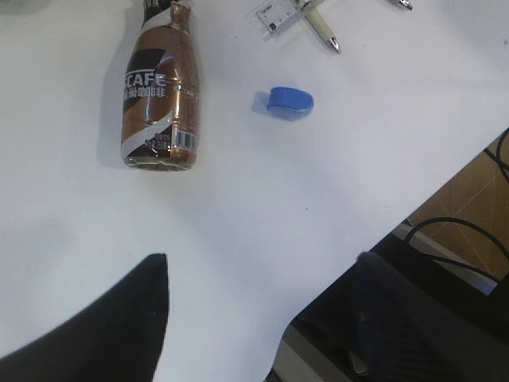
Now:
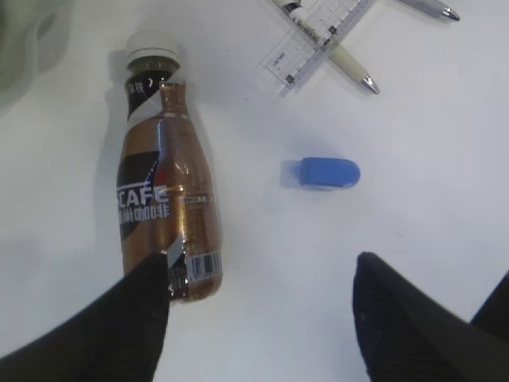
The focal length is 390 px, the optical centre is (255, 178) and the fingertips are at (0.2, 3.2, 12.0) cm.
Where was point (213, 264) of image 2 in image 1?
[191, 143]
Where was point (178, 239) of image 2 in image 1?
[168, 114]
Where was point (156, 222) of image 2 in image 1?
[154, 99]
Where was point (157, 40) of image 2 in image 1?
out of view
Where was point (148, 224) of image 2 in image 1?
[147, 99]
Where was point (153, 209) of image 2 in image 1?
[153, 90]
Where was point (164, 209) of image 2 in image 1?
[161, 91]
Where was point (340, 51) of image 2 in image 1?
[315, 13]
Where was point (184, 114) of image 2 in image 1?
[186, 31]
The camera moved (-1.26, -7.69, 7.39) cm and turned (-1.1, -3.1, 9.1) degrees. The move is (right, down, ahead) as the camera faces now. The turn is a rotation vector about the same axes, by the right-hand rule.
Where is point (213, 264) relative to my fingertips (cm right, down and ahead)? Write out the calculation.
In image 1: (191, 143)
Lens distortion: small
With the camera's turn undone = (191, 143) rotated by (1.1, 3.1, -9.1) degrees = (207, 145)
Disparity in y = 145 - 264 = -119 px
Pixels from centre = 145 - 178 = -33 px
Depth = (focal length * move down - pixels from centre * move ahead) / disparity = (390 * (-7.69) - (-33) * 7.39) / (-119) = (-2999.1 - (-243.87)) / (-119) = -2755.23 / (-119) = 23.2 cm
Right of the camera = (x - centre x) * depth / focal length = (213 - 255) * 23.2 / 390 = -2.5 cm
Down from the camera = (y - centre y) * depth / focal length = (264 - 178) * 23.2 / 390 = 5.1 cm
From the fingertips = (right, down, depth) - fingertips = (-2.5, 5.1, 23.2) - (0.2, 3.2, 12.0) = (-2.7, 1.9, 11.2) cm
Would the fingertips close on that exact spot? no
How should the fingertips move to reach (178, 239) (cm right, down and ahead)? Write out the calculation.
In image 1: (168, 114)
Lens distortion: small
With the camera's turn undone = (168, 114) rotated by (1.1, 3.1, -9.1) degrees = (180, 120)
Disparity in y = 120 - 239 = -119 px
Pixels from centre = 120 - 178 = -58 px
Depth = (focal length * move down - pixels from centre * move ahead) / disparity = (390 * (-7.69) - (-58) * 7.39) / (-119) = (-2999.1 - (-428.62)) / (-119) = -2570.48 / (-119) = 21.6 cm
Right of the camera = (x - centre x) * depth / focal length = (178 - 255) * 21.6 / 390 = -4.3 cm
Down from the camera = (y - centre y) * depth / focal length = (239 - 178) * 21.6 / 390 = 3.4 cm
From the fingertips = (right, down, depth) - fingertips = (-4.3, 3.4, 21.6) - (0.2, 3.2, 12.0) = (-4.5, 0.2, 9.6) cm
Would the fingertips close on that exact spot? no
